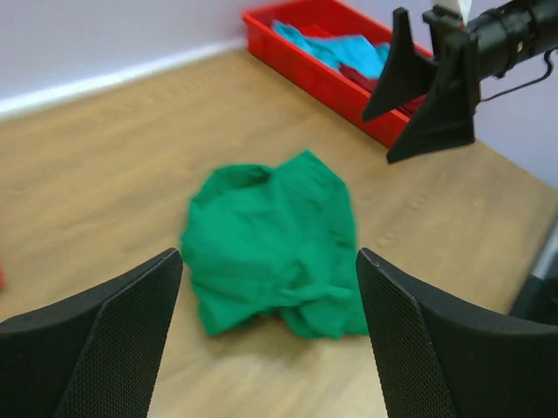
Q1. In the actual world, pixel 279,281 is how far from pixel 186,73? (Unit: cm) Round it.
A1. 51 cm.

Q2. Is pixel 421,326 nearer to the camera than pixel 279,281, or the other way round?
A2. Pixel 421,326.

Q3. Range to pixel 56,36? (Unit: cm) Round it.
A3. 51 cm.

